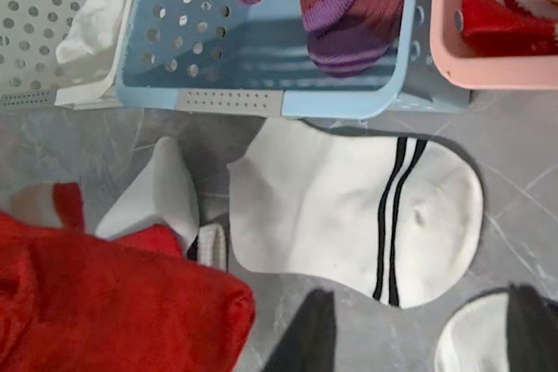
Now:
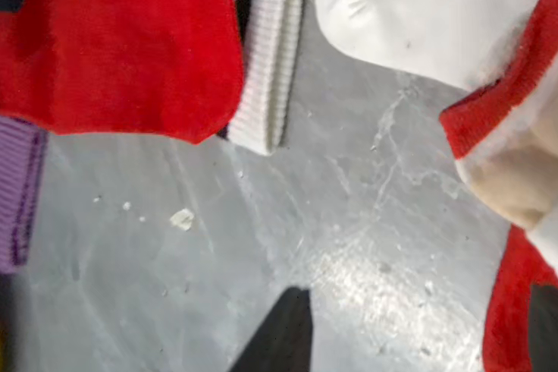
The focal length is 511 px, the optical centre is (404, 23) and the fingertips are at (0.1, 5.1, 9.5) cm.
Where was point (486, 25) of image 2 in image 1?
[318, 232]
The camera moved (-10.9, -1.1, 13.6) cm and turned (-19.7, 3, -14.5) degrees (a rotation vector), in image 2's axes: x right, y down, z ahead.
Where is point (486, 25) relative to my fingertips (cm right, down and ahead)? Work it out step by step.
Match in image 1: (318, 232)
Lens distortion: small
Corrected for the turn = (318, 232) rotated by (19.7, -3, 14.5) degrees = (271, 19)
Disparity in x = 271 - 486 = -215 px
Pixels from centre = 271 - 404 = -133 px
Depth = (focal length * move right - pixels from centre * move ahead) / disparity = (511 * (-10.9) - (-133) * 13.6) / (-215) = (-5569.9 - (-1808.8)) / (-215) = -3761.1 / (-215) = 17.5 cm
Right of the camera = (x - centre x) * depth / focal length = (486 - 404) * 17.5 / 511 = 2.8 cm
Down from the camera = (y - centre y) * depth / focal length = (25 - 23) * 17.5 / 511 = 0.1 cm
From the fingertips = (right, down, depth) - fingertips = (2.8, 0.1, 17.5) - (0.1, 5.1, 9.5) = (2.7, -5.0, 8.0) cm
Between the fingers? no
